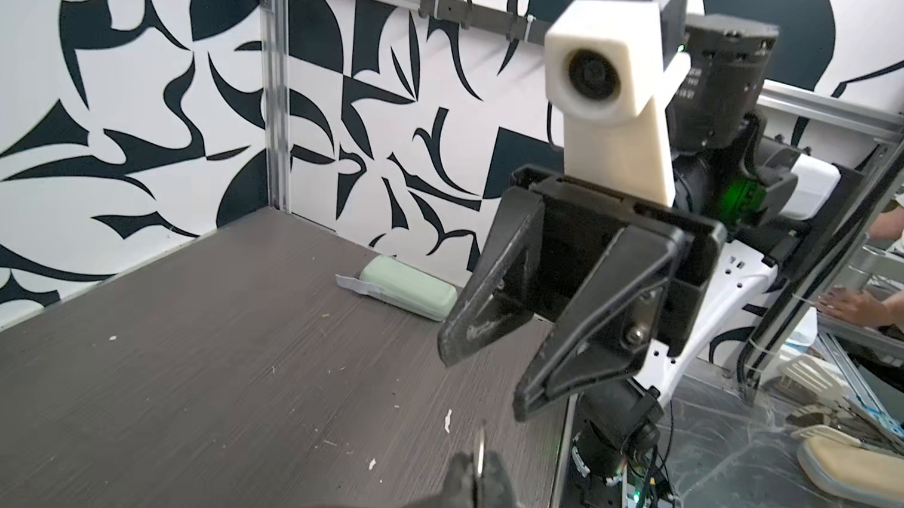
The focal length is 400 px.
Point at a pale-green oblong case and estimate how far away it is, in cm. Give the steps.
Pixel: (409, 292)
Endpoints: (390, 304), (404, 263)
Size in pixels = √((404 - 390)² + (304 - 263)²) = 43 px
True size ≈ 7.7 cm
Distance = focal length · true size / size in pixels = 400 · 7.7 / 43 = 71.6 cm
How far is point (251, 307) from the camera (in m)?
0.63
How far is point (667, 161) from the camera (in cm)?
16.3
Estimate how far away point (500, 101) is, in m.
0.70
